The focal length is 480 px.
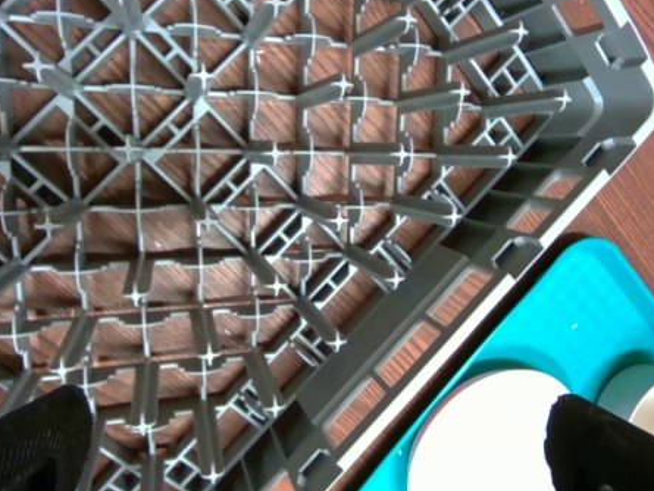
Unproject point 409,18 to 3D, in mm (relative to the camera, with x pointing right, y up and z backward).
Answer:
(49, 136, -285)

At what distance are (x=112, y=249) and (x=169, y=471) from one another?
173 millimetres

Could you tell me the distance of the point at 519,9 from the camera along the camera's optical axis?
0.345 meters

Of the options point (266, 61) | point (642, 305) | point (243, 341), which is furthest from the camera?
point (642, 305)

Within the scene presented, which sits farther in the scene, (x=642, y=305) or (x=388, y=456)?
(x=642, y=305)

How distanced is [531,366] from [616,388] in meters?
0.099

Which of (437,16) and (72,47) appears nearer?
(72,47)

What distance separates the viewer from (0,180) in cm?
29.0

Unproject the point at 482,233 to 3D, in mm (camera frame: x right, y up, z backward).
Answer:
(116, 9, -358)

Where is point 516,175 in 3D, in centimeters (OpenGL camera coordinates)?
(15.2, 5.6, -38.4)

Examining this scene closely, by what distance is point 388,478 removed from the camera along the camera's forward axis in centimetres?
42.6

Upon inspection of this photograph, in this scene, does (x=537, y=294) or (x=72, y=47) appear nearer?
(x=72, y=47)

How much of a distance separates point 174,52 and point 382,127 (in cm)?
15.5

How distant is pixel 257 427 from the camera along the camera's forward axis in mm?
373

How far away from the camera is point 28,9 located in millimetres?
279

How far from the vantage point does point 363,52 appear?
0.333 metres

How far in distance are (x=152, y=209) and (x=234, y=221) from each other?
0.183 ft

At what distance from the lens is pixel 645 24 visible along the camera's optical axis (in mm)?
426

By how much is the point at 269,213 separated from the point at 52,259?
147 millimetres

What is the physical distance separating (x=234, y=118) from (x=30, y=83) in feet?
0.403

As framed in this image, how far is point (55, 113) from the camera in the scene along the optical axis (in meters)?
0.292

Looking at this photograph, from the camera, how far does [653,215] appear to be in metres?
0.470

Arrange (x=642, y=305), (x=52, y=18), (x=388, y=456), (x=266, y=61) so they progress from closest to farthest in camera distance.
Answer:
(x=52, y=18) → (x=266, y=61) → (x=388, y=456) → (x=642, y=305)
